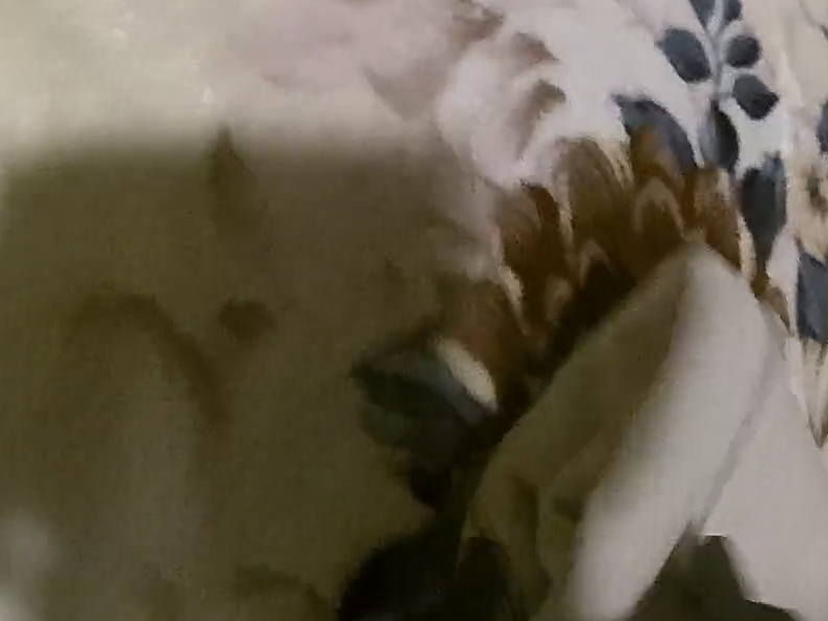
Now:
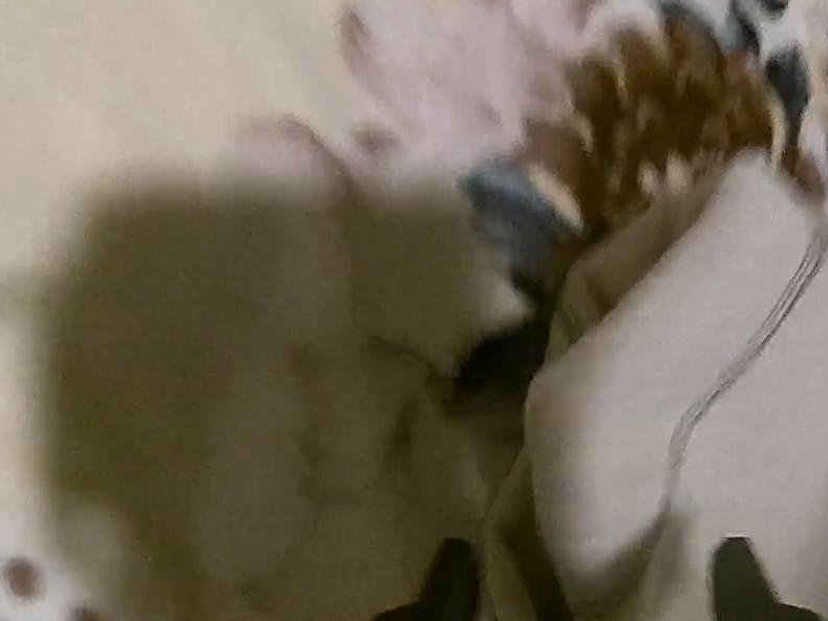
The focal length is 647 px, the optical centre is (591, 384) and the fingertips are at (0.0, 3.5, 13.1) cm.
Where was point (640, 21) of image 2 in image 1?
[598, 141]
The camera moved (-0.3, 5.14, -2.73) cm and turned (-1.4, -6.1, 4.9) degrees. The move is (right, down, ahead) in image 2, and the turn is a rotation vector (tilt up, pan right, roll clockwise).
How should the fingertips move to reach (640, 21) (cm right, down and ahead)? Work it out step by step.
Same point in image 1: (598, 141)
Lens distortion: too large to triangulate
Depth ≈ 20.5 cm
Right of the camera ≈ 1.8 cm
Down from the camera ≈ -13.0 cm
Offset = (right, down, depth) − fingertips = (1.8, -13.0, 20.5) − (0.0, 3.5, 13.1) = (1.8, -16.5, 7.4) cm
Is that point where the fingertips would close? no
